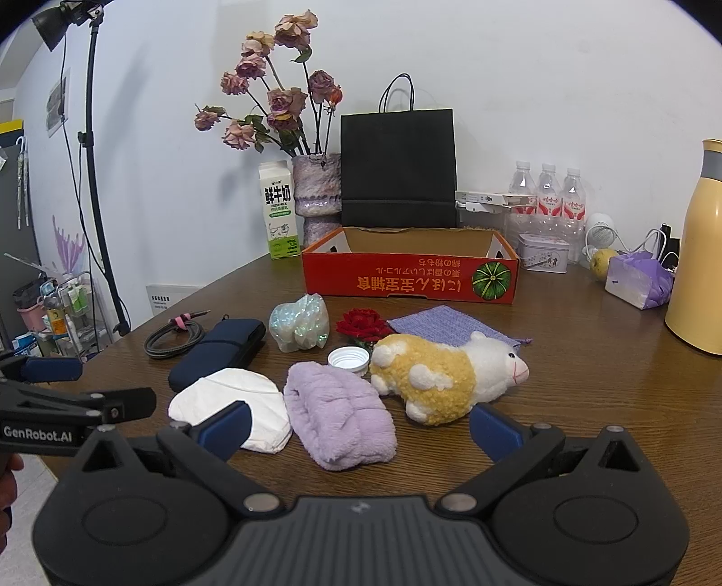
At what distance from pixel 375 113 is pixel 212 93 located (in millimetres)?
604

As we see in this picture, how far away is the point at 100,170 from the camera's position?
109.0cm

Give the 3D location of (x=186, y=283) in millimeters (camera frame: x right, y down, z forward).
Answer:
(-676, -165, 1166)

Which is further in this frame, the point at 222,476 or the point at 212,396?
the point at 212,396

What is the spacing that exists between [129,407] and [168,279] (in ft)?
4.144

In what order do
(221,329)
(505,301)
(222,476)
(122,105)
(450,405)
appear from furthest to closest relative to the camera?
1. (122,105)
2. (505,301)
3. (221,329)
4. (450,405)
5. (222,476)

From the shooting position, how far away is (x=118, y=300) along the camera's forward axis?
31.58 inches

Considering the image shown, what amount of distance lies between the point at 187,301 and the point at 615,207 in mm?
969

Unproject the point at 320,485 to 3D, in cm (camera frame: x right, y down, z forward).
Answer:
(-2.9, 11.0, 21.3)

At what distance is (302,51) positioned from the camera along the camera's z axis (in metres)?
0.473

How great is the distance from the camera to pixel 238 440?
114 millimetres

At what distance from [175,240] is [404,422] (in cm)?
118.0

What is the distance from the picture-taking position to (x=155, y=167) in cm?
98.6

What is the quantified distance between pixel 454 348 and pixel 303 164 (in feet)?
2.027

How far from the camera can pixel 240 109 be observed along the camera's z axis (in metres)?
0.800

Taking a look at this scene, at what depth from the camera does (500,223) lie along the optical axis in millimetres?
638

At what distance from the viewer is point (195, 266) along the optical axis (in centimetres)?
111.2

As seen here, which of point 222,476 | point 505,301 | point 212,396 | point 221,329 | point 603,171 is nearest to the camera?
point 222,476

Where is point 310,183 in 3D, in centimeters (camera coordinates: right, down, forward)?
(-11.7, -32.5, 71.3)

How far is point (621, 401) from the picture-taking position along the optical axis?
0.833ft

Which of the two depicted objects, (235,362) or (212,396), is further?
(235,362)

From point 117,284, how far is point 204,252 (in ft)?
2.425

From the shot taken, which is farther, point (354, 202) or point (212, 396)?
point (354, 202)
